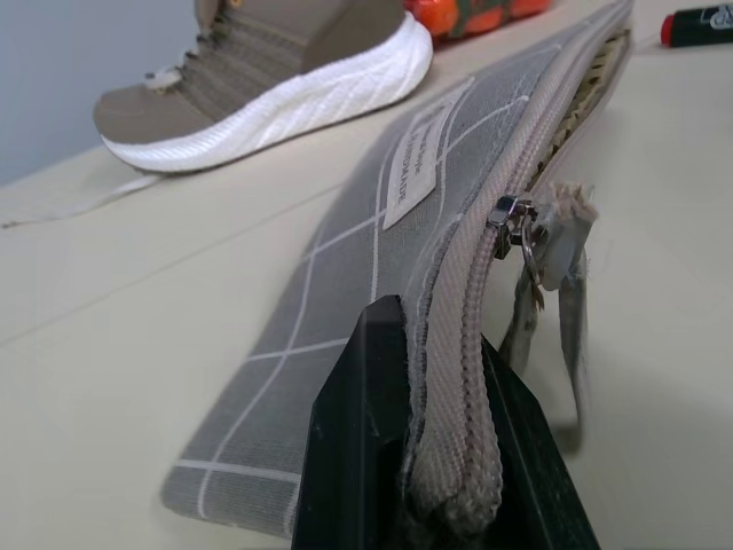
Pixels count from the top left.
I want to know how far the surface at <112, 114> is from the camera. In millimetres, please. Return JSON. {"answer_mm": 354}
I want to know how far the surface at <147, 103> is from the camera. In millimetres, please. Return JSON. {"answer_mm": 340}
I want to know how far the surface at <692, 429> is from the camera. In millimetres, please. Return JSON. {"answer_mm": 98}
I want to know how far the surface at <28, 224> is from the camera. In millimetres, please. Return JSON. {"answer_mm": 386}
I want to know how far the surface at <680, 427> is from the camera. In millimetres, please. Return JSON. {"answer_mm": 99}
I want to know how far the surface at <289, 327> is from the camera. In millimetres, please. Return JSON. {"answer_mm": 154}
